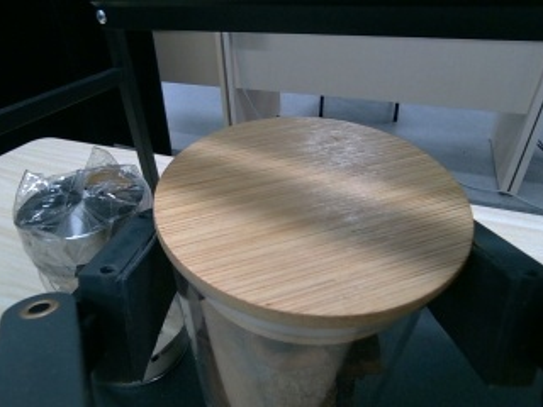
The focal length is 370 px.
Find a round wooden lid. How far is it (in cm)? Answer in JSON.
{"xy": [311, 211], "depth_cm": 6.5}
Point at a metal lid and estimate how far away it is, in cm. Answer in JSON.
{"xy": [73, 211], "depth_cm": 15.0}
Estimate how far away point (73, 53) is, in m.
1.094
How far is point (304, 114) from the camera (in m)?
2.112
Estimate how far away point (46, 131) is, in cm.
107.4
